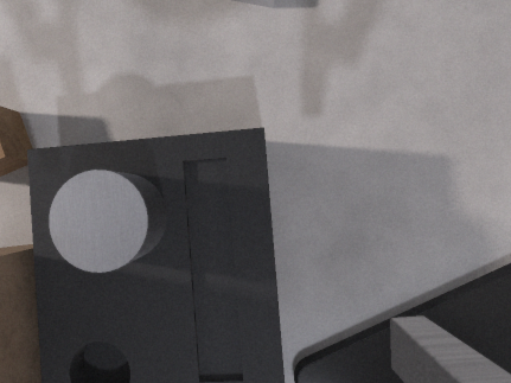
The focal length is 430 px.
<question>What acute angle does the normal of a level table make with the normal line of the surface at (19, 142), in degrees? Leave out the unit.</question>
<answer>90</answer>
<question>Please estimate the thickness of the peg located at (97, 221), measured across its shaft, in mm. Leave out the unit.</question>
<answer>38</answer>
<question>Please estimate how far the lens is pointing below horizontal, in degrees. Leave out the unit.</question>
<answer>88</answer>
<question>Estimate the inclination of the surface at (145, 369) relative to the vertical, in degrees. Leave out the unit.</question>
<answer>90</answer>
